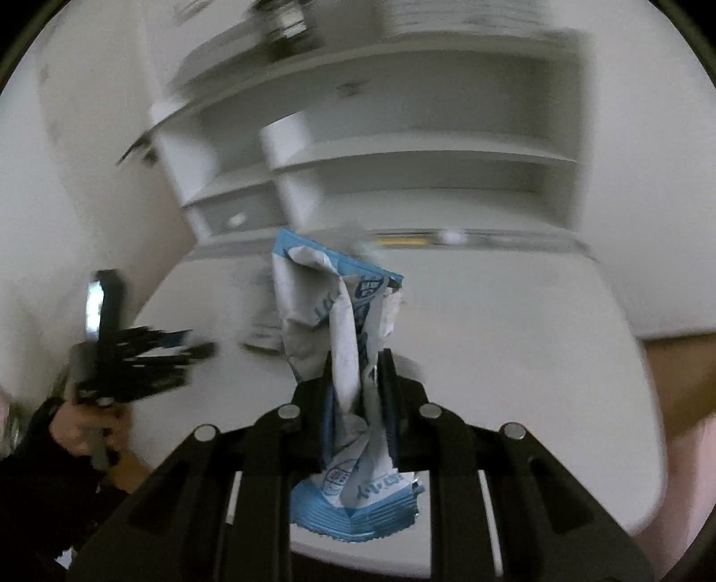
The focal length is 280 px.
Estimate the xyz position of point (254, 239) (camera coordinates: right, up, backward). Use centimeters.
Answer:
(-20.0, 10.5, -49.5)

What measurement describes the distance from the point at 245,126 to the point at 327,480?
65.6 cm

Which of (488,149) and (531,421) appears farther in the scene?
(488,149)

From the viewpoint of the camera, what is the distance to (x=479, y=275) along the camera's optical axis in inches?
12.98

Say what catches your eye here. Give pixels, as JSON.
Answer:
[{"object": "crumpled blue-and-white wrapper", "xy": [326, 296]}]

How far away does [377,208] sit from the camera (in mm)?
500

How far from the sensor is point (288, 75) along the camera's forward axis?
416 millimetres

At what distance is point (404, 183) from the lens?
54.1 cm

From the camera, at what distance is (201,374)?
0.279 m

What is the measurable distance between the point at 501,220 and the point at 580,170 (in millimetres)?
184

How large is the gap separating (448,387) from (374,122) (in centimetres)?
48.7

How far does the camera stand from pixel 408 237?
40.9 cm

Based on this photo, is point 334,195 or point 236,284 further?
point 334,195

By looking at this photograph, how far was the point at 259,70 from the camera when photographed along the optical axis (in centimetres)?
31.5

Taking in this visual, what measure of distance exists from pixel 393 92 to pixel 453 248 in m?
0.330

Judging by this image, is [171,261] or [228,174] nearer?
[228,174]

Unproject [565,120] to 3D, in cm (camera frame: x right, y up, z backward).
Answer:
(37.6, 31.5, -31.6)

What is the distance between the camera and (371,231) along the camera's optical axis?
1.435ft
